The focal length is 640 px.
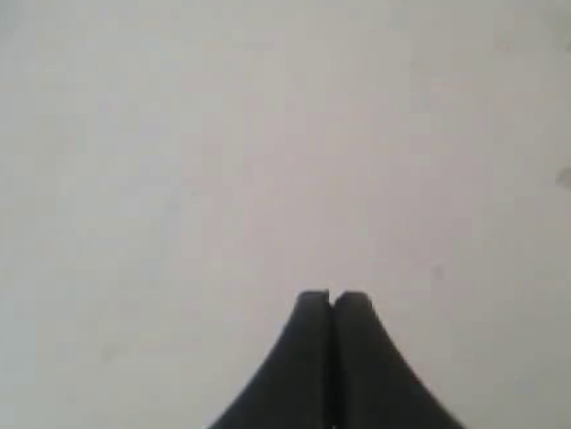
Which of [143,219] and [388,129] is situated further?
[388,129]

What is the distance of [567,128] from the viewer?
1.394 ft

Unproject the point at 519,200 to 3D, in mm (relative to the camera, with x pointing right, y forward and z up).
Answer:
(141, 381, 8)

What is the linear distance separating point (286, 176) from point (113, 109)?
10.6 cm

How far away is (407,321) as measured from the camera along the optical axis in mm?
324

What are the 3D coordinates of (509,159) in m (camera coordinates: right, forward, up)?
(0.142, 0.399, 0.035)

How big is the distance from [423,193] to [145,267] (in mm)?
163

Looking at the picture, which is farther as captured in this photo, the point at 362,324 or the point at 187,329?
the point at 187,329

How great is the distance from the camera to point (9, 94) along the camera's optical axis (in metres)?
0.36

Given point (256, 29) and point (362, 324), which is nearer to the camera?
point (362, 324)

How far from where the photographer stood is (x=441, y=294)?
0.34 metres

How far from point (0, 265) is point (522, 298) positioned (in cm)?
26.1

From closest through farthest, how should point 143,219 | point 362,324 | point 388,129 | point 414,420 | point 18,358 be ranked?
point 414,420 < point 362,324 < point 18,358 < point 143,219 < point 388,129

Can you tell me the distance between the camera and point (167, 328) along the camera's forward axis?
304 millimetres

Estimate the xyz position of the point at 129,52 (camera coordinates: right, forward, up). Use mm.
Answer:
(-96, 397, 100)

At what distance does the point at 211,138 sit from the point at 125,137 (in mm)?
47

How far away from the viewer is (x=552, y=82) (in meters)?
0.45

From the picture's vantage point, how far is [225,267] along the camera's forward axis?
325mm

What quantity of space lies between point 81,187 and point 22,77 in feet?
0.28

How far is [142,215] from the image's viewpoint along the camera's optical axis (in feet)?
1.10

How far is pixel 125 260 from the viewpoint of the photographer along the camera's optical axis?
319mm

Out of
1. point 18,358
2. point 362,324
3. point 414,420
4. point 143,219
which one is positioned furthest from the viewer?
point 143,219

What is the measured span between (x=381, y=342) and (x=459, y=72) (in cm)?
37.9
